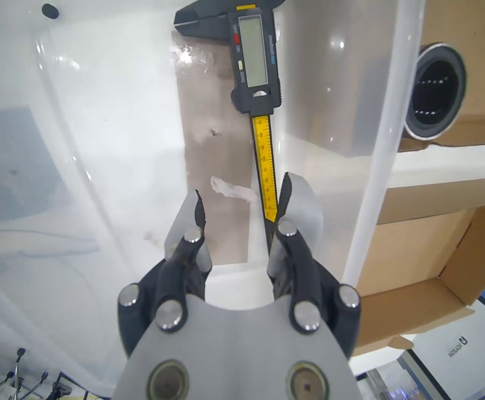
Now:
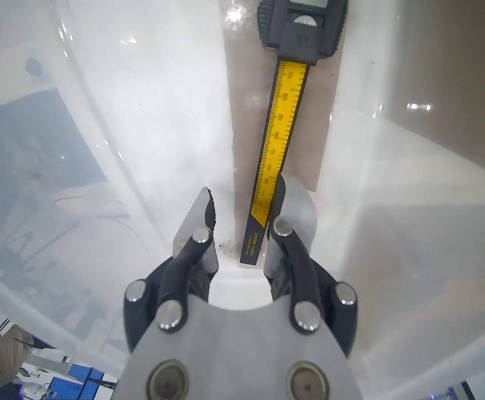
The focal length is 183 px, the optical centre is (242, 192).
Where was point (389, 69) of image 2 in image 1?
[286, 103]
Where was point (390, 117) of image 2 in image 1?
[292, 134]
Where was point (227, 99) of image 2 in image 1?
[180, 119]
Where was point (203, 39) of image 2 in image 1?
[162, 77]
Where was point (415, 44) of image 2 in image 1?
[298, 87]
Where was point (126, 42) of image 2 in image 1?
[99, 73]
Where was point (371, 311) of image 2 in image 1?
hidden
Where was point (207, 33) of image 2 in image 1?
[165, 73]
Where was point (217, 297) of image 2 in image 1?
hidden
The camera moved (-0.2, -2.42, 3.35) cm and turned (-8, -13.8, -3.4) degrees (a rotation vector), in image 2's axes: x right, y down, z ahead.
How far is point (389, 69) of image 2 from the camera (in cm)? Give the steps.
Same point in image 1: (286, 103)
Lens distortion: too large to triangulate
Depth ~ 8.5 cm
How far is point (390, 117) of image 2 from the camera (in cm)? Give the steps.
Same point in image 1: (292, 134)
Lens distortion: too large to triangulate
Depth ~ 9.6 cm
